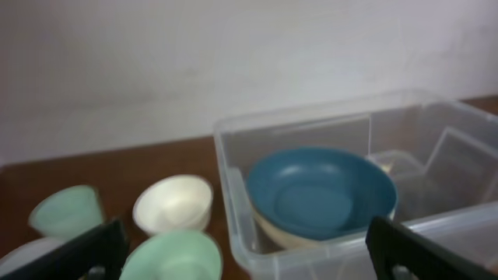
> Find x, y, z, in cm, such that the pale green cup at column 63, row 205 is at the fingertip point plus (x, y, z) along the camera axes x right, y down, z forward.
(-27.7, 6.3, 27.6)
